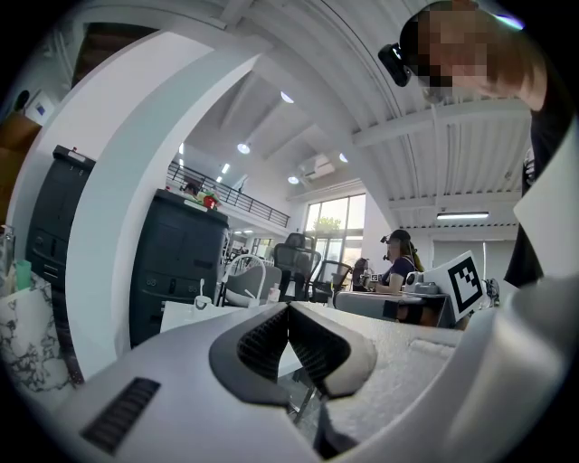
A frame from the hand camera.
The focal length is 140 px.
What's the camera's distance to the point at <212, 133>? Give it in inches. Around 185.1 inches.
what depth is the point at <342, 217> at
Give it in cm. Around 589.6 centimetres.
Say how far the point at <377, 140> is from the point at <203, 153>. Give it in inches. Around 254.5 inches.
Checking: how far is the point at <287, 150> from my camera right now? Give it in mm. Around 5527 millimetres.
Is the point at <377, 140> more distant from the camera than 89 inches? Nope.
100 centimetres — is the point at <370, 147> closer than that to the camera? Nope.
